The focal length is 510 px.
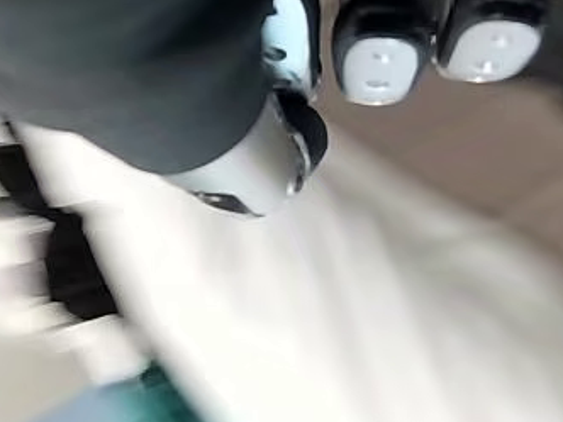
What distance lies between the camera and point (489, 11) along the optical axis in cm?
9.3

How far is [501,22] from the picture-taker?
0.09 meters

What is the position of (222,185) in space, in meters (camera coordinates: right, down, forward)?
(-0.011, -0.005, 0.101)

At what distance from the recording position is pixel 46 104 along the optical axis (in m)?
0.07

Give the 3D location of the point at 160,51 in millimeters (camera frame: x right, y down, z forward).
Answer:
(-16, -21, 66)

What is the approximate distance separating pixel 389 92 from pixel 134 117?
6.0 centimetres

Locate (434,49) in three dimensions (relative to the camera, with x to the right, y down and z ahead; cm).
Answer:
(3.3, -3.5, 10.5)

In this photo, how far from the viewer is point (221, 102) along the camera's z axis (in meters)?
0.08

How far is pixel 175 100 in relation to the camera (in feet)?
0.24

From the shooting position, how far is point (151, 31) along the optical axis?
0.206ft

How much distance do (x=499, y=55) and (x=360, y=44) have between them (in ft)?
0.10

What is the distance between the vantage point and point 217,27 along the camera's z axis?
0.07 meters

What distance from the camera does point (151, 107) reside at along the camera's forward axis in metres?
0.07

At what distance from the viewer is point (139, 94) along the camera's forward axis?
72 mm
